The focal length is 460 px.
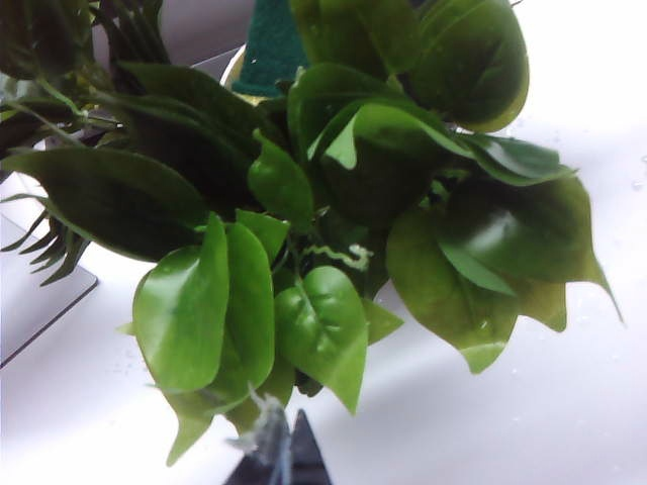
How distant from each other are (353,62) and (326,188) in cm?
4.3

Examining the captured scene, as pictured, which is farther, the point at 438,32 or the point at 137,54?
the point at 137,54

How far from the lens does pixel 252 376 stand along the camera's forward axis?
0.454 ft

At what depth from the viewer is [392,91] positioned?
0.484 feet

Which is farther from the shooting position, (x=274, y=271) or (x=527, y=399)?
(x=527, y=399)

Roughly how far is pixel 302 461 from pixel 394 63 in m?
0.127

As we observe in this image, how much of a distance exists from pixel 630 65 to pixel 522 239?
0.368m

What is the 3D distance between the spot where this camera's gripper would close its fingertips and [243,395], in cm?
4.6

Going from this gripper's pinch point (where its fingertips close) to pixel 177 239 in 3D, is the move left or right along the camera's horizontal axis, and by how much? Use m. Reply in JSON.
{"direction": "left", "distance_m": 0.047}

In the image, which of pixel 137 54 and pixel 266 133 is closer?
pixel 266 133

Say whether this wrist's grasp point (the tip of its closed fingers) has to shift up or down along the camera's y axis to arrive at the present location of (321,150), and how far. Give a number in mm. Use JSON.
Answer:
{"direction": "up", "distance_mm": 68}

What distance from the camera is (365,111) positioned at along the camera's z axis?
13.7 centimetres

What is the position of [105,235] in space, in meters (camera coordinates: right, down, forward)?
(-0.080, -0.003, 0.163)

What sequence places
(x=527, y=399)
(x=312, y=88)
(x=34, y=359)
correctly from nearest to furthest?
(x=312, y=88), (x=527, y=399), (x=34, y=359)

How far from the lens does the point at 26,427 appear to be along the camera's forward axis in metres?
0.373

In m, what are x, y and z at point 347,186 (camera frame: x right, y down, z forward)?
(0.005, -0.020, 0.157)

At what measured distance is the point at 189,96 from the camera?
182mm

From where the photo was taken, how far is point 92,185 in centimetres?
15.6

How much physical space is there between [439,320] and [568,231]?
0.179 feet

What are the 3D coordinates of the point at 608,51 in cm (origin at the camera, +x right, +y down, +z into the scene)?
(25.9, -18.1, 43.1)

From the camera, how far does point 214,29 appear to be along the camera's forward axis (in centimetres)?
50.2

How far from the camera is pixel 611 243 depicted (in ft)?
1.183

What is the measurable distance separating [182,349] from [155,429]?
26.0 centimetres

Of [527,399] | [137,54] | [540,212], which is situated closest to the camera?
[540,212]

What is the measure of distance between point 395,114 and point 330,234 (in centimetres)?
4.9

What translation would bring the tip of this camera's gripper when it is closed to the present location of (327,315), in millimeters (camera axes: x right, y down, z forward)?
(8, -16, 47)

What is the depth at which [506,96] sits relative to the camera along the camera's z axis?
0.168 meters
